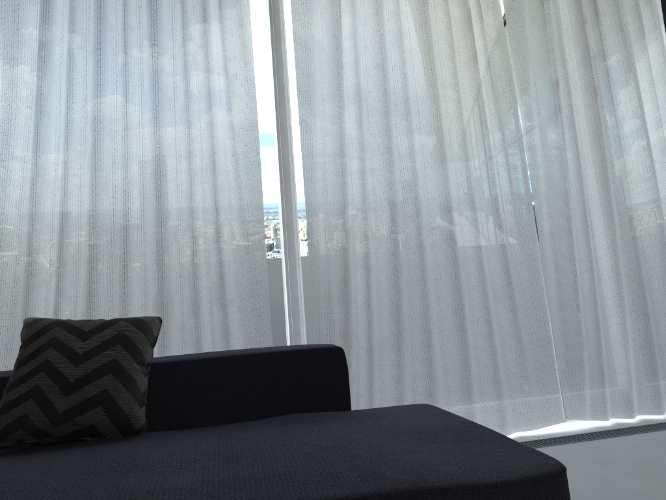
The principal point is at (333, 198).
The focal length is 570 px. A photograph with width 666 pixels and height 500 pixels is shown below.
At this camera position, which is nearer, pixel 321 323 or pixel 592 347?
pixel 321 323

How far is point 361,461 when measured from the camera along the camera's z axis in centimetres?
116

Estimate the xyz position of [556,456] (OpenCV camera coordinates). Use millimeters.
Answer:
(852, 983, 2192)

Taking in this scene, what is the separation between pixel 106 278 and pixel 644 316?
248cm

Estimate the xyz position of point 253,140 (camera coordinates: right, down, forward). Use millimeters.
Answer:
(-364, -264, 2626)

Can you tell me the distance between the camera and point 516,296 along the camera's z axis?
105 inches

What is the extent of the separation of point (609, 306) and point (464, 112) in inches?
46.0

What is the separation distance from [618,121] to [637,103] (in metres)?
0.12

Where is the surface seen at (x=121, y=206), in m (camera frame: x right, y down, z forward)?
(-0.90, 0.03, 2.46)

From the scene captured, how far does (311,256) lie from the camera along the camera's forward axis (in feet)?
8.27

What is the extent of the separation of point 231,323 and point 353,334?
20.7 inches

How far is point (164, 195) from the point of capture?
97.6 inches

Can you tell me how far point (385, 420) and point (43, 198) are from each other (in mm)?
1693

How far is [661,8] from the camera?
10.4 feet

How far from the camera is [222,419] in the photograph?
177cm

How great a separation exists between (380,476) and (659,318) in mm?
2309

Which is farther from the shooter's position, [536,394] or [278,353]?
[536,394]

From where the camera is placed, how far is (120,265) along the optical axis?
2411mm

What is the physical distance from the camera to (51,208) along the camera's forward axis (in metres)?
2.43

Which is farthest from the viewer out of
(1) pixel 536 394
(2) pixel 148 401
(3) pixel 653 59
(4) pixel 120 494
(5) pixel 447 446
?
(3) pixel 653 59

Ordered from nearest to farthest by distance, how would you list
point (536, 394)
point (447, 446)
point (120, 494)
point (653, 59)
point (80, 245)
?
1. point (120, 494)
2. point (447, 446)
3. point (80, 245)
4. point (536, 394)
5. point (653, 59)

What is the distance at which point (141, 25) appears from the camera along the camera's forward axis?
2686 mm
